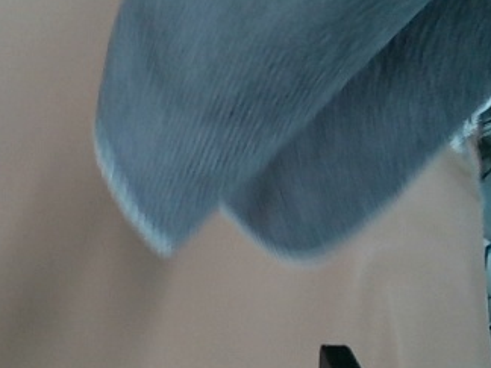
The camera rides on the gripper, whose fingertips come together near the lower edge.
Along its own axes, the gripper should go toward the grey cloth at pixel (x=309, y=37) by 6 centimeters to the right and 9 centimeters up.
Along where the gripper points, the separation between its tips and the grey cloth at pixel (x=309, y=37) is 8 centimeters.
